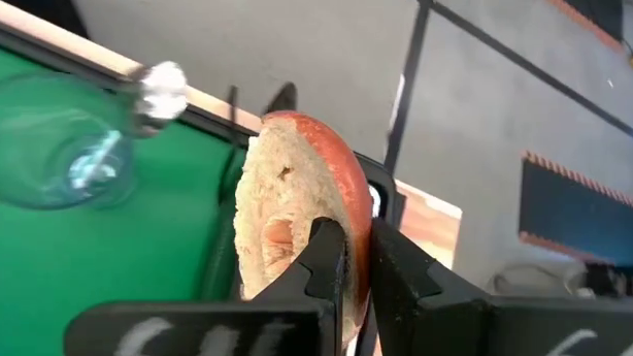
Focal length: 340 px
(1) in the picture how much farther away the surface at (x=26, y=327) is than the surface at (x=151, y=322)
Roughly is fine.
Solution: 27 cm.
(2) Need the farther of the surface at (x=380, y=115) and the surface at (x=497, y=96) from the camera.
Solution: The surface at (x=497, y=96).
(3) Please tell me whether the surface at (x=373, y=189) or the surface at (x=50, y=63) is farther from the camera.
Solution: The surface at (x=50, y=63).
(4) Q: distance between the surface at (x=26, y=327) and the surface at (x=497, y=96)? Roughly is fine.
Solution: 217 cm.
(5) Compute the depth of the surface at (x=558, y=223) in camera coordinates. Roughly is fine.
Solution: 195 cm.
(6) How far from the surface at (x=380, y=115) is the surface at (x=373, y=189)? Roughly is fine.
Solution: 132 cm.
